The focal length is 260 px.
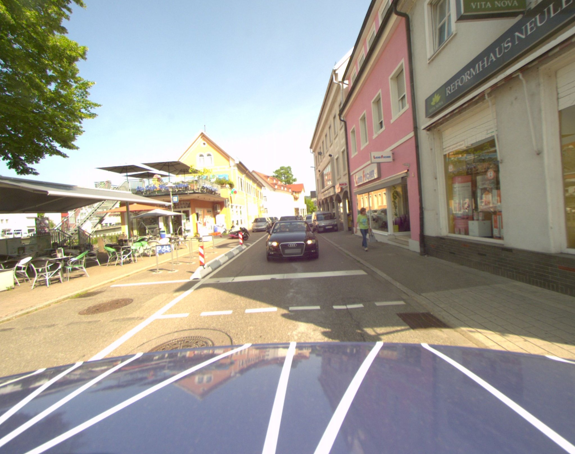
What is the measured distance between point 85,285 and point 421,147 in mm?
10693

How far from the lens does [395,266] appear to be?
7.34m

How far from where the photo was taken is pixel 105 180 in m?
20.0

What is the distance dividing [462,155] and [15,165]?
14.1 metres

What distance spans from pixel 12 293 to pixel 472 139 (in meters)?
12.7

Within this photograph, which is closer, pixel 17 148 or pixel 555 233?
pixel 555 233

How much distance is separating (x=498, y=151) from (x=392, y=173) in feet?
16.7

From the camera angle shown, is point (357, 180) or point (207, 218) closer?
point (357, 180)

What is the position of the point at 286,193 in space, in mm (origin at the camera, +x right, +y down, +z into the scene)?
(-150, -10501, 79287)

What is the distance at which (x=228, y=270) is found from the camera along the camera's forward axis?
843cm

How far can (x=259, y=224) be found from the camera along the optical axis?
2802cm

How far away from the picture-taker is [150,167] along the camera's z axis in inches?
833

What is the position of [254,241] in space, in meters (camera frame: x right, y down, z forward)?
(-2.21, 0.99, 17.79)

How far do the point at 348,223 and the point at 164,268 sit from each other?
14.0 m

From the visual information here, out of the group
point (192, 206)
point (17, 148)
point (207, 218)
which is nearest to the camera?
point (17, 148)

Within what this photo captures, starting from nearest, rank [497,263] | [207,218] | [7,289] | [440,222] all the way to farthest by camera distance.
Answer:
1. [497,263]
2. [440,222]
3. [7,289]
4. [207,218]

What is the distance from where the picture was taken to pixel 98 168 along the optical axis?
20.0 meters

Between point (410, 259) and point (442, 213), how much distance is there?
1.93m

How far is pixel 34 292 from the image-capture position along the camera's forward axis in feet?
24.8

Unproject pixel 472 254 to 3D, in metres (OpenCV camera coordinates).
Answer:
(4.10, 0.60, 5.59)

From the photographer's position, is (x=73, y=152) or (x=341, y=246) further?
(x=341, y=246)

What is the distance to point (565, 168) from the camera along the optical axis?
373cm

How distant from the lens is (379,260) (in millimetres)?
8314
